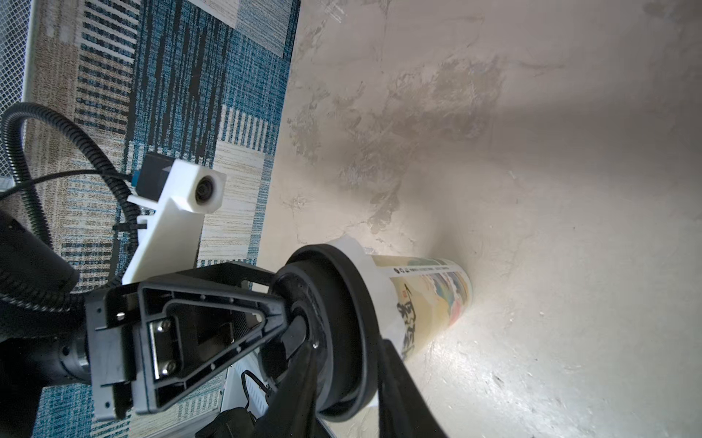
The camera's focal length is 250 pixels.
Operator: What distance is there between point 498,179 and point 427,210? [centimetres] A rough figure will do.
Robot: approximately 8 centimetres
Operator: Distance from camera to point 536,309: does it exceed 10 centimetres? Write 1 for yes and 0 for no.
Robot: 1
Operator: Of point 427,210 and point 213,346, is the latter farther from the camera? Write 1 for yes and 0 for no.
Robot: 0
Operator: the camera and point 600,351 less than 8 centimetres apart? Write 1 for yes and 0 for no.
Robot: 0
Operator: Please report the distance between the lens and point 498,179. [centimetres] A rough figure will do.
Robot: approximately 24 centimetres
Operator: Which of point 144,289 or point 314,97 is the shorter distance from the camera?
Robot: point 144,289
